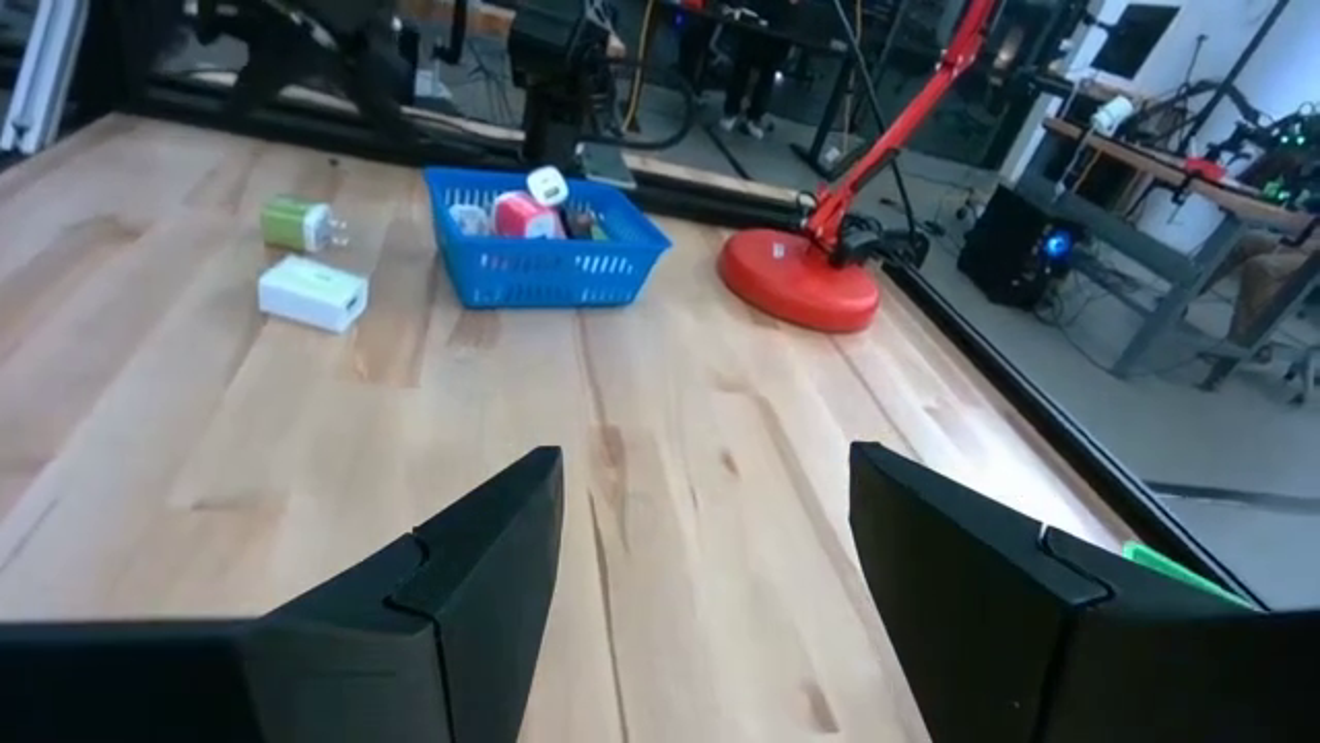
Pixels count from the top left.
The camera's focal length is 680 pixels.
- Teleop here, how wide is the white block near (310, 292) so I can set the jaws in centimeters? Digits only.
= 4
